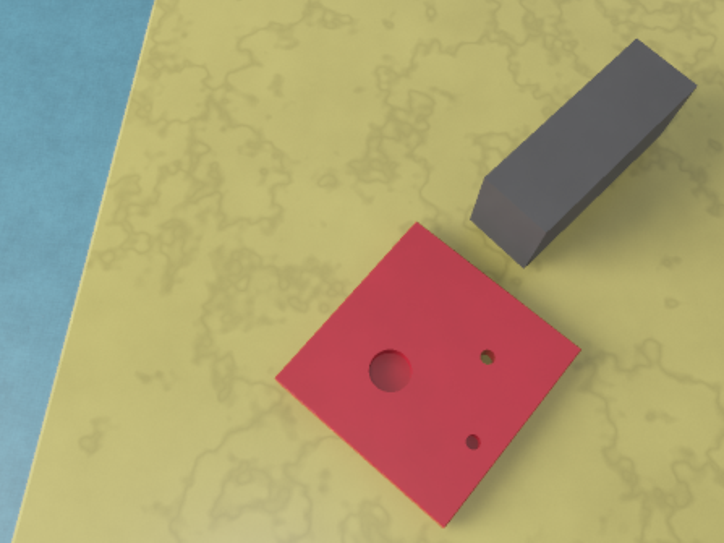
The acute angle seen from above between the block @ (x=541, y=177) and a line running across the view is 44 deg.
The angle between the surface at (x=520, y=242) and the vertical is 0 deg.
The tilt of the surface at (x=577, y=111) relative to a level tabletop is 0 deg.
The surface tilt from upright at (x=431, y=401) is 90 deg.
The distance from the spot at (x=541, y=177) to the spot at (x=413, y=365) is 9 centimeters.
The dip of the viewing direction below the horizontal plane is 71 deg.
